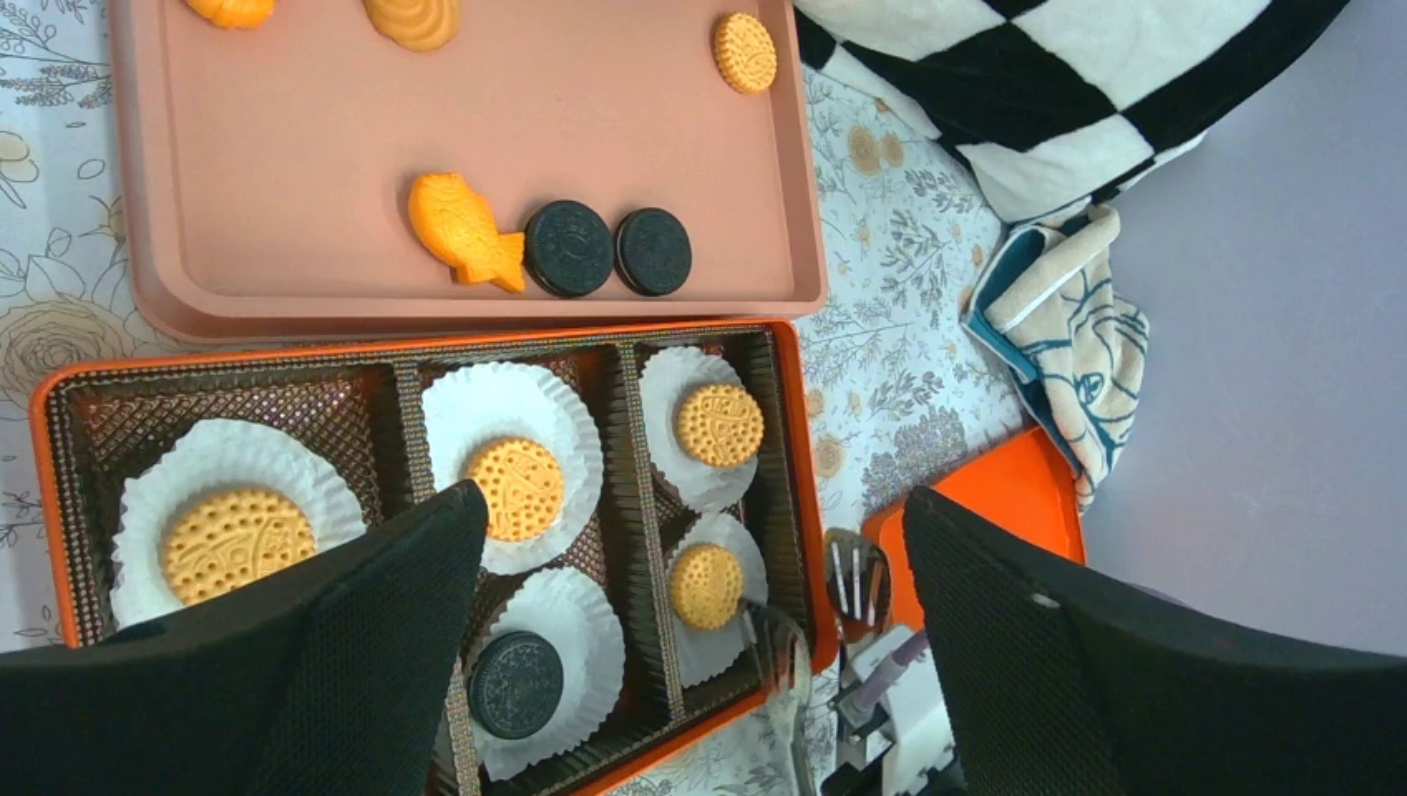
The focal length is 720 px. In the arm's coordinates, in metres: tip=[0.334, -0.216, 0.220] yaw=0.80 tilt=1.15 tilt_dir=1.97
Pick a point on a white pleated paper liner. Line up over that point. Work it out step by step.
White pleated paper liner: pixel (231, 455)
Spot straight below the gripper: (391, 494)
Gap right in the picture ≈ -0.057 m
Gap up in the picture ≈ 0.014 m
Picture right, in the arm's axes = (cos(yaw), sin(yaw)) = (cos(0.80), sin(0.80)) = (0.697, 0.717)
Picture up, in the arm's axes = (-sin(yaw), cos(yaw)) = (-0.717, 0.697)
Move = gap right * picture right + gap up * picture up = -0.057 * (0.697, 0.717) + 0.014 * (-0.717, 0.697) = (-0.050, -0.031) m
Target = tip + move = (0.334, -0.216) + (-0.050, -0.031) = (0.284, -0.247) m
Length of the move = sqrt((-0.050)^2 + (-0.031)^2) = 0.059 m
Already lined up (within 0.02 m)? 0.059 >= 0.02, so no
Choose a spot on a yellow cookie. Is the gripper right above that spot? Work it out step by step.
Yellow cookie: pixel (241, 538)
Spot straight below the gripper: (391, 494)
Gap right in the picture ≈ -0.053 m
Gap up in the picture ≈ -0.016 m
Picture right, in the arm's axes = (cos(yaw), sin(yaw)) = (cos(0.80), sin(0.80)) = (0.697, 0.717)
Picture up, in the arm's axes = (-sin(yaw), cos(yaw)) = (-0.717, 0.697)
Move = gap right * picture right + gap up * picture up = -0.053 * (0.697, 0.717) + (-0.016) * (-0.717, 0.697) = (-0.025, -0.049) m
Target = tip + move = (0.334, -0.216) + (-0.025, -0.049) = (0.309, -0.265) m
Length of the move = sqrt((-0.025)^2 + (-0.049)^2) = 0.055 m
Lined up (within 0.02 m)? 0.055 >= 0.02, so no
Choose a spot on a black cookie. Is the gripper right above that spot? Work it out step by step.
Black cookie: pixel (652, 249)
Spot straight below the gripper: (391, 494)
Gap right in the picture ≈ 0.119 m
Gap up in the picture ≈ 0.128 m
Picture right, in the arm's axes = (cos(yaw), sin(yaw)) = (cos(0.80), sin(0.80)) = (0.697, 0.717)
Picture up, in the arm's axes = (-sin(yaw), cos(yaw)) = (-0.717, 0.697)
Move = gap right * picture right + gap up * picture up = 0.119 * (0.697, 0.717) + 0.128 * (-0.717, 0.697) = (-0.009, 0.175) m
Target = tip + move = (0.334, -0.216) + (-0.009, 0.175) = (0.325, -0.041) m
Length of the move = sqrt((-0.009)^2 + 0.175^2) = 0.175 m
Lined up (within 0.02 m)? 0.175 >= 0.02, so no
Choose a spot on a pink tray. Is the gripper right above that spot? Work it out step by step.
Pink tray: pixel (291, 116)
Spot straight below the gripper: (391, 494)
Gap right in the picture ≈ -0.049 m
Gap up in the picture ≈ 0.149 m
Picture right, in the arm's axes = (cos(yaw), sin(yaw)) = (cos(0.80), sin(0.80)) = (0.697, 0.717)
Picture up, in the arm's axes = (-sin(yaw), cos(yaw)) = (-0.717, 0.697)
Move = gap right * picture right + gap up * picture up = -0.049 * (0.697, 0.717) + 0.149 * (-0.717, 0.697) = (-0.141, 0.069) m
Target = tip + move = (0.334, -0.216) + (-0.141, 0.069) = (0.193, -0.147) m
Length of the move = sqrt((-0.141)^2 + 0.069^2) = 0.157 m
Lined up (within 0.02 m)? 0.157 >= 0.02, so no
